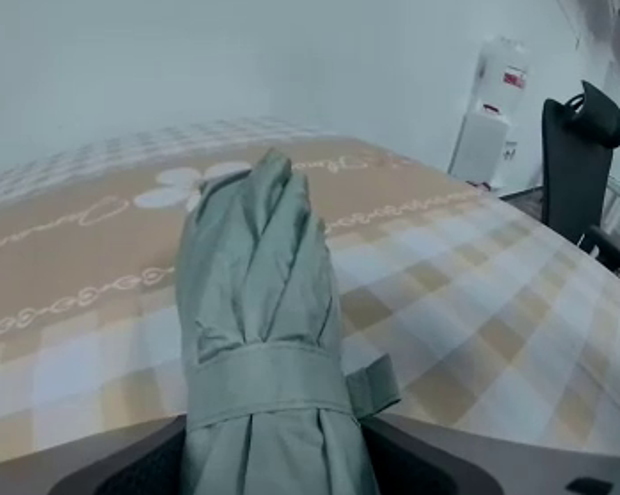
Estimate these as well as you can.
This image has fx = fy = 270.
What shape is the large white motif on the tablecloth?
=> It is shaped like a flower with rounded petals.
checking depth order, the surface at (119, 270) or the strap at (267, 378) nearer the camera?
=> the strap at (267, 378)
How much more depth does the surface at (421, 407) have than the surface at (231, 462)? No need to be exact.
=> approx. 6 cm
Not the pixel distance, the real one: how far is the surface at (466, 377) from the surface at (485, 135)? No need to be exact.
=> approx. 169 cm
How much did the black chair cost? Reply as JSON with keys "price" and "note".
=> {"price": null, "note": "The price can't be told from the photo."}
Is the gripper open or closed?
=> Closed around a folded umbrella
